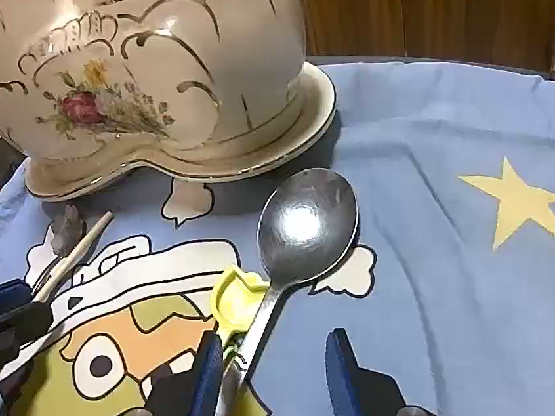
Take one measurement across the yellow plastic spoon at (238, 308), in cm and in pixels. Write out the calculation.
Real size ≈ 2.0 cm
Edges: (211, 295), (255, 316)
Size in pixels = sqrt((255 - 211)^2 + (316 - 295)^2) = 49 px
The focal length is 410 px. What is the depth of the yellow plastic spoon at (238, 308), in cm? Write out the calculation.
Depth = focal length * real size / size in pixels = 410 * 2.0 / 49 = 16.7 cm
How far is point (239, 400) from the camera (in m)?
0.14
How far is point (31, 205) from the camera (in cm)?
23.0
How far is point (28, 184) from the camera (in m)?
0.20
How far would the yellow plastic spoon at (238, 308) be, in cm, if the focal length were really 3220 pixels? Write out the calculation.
Depth = focal length * real size / size in pixels = 3220 * 2.0 / 49 = 131.4 cm
